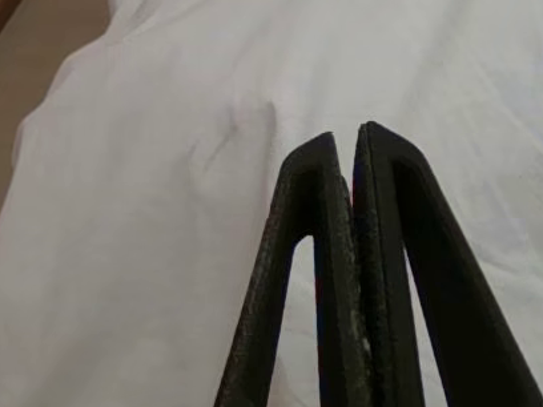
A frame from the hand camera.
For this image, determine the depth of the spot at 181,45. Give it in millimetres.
478 mm

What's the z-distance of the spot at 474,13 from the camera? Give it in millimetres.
423 mm

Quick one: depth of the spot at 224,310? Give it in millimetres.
455 mm

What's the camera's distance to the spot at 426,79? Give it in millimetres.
417 mm

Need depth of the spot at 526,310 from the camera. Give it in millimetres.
392 mm

